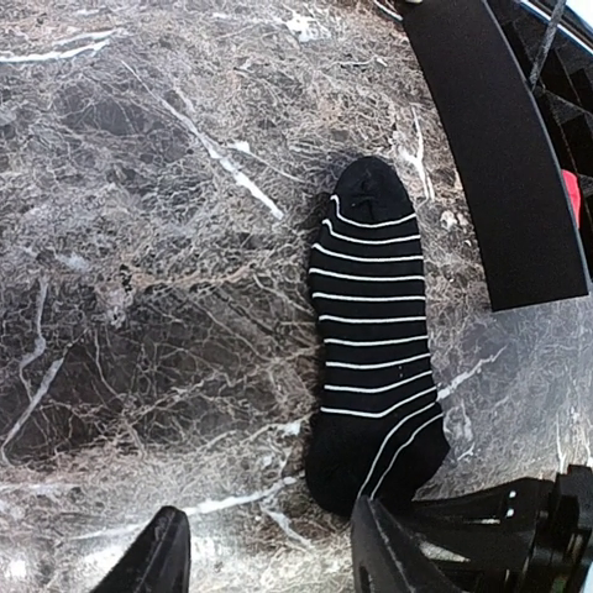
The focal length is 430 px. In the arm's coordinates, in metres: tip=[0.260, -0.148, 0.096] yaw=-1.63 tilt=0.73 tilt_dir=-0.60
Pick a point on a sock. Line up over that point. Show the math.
Sock: pixel (379, 445)
Spot straight below the gripper: (182, 457)
Offset right in the picture ~ 0.100 m
Offset up in the picture ~ -0.002 m
Picture right, in the arm's axes = (cos(yaw), sin(yaw)) = (cos(-1.63), sin(-1.63)) = (-0.059, -0.998)
Picture up, in the arm's axes = (-sin(yaw), cos(yaw)) = (0.998, -0.059)
Move = offset right * picture right + offset up * picture up = 0.100 * (-0.059, -0.998) + (-0.002) * (0.998, -0.059) = (-0.008, -0.100) m
Goal = tip + move = (0.260, -0.148) + (-0.008, -0.100) = (0.252, -0.248) m
Length of the move = sqrt((-0.008)**2 + (-0.100)**2) = 0.100 m
Lined up before moving (within 0.02 m)? 0.100 >= 0.02, so no
